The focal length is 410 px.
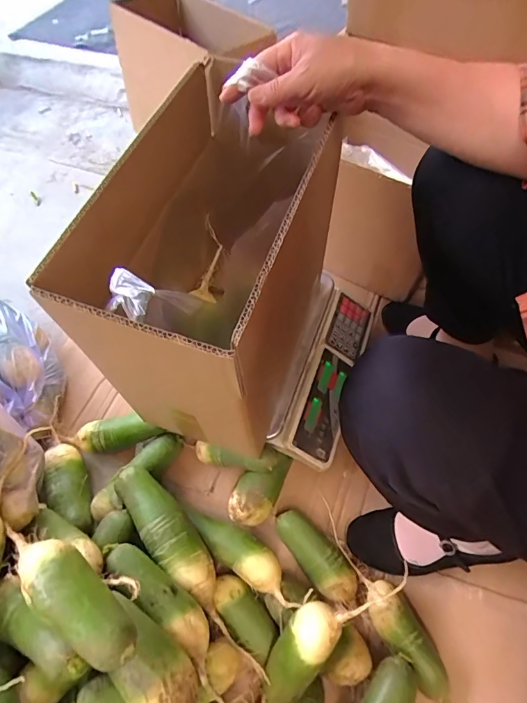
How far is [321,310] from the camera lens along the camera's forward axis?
0.734 m

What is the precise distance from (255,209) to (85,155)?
904mm

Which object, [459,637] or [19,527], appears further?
[459,637]

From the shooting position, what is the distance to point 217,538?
58.4cm

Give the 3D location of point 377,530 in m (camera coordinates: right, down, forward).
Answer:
(0.172, 0.268, 0.615)

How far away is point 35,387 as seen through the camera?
686 millimetres

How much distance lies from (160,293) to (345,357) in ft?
1.550

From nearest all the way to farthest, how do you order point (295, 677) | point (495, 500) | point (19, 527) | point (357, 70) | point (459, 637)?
point (495, 500)
point (357, 70)
point (295, 677)
point (19, 527)
point (459, 637)

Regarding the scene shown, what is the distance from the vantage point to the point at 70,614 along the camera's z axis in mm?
382

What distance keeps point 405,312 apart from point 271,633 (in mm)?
598

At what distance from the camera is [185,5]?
5.102ft

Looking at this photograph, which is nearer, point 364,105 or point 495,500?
point 495,500

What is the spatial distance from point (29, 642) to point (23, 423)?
0.348m

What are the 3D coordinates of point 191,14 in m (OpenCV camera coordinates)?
(-0.283, -1.321, 1.609)

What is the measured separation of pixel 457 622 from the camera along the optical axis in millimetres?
608

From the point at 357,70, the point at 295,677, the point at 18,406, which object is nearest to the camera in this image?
the point at 357,70

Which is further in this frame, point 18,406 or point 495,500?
point 18,406

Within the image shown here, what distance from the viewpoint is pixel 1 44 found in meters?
1.621

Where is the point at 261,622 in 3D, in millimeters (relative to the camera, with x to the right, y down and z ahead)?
(-3, 364, 550)

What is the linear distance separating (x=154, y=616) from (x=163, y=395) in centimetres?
25.9

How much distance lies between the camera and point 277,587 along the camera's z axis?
0.552 metres

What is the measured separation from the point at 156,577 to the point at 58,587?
134 mm

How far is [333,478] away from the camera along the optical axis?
69.4 cm
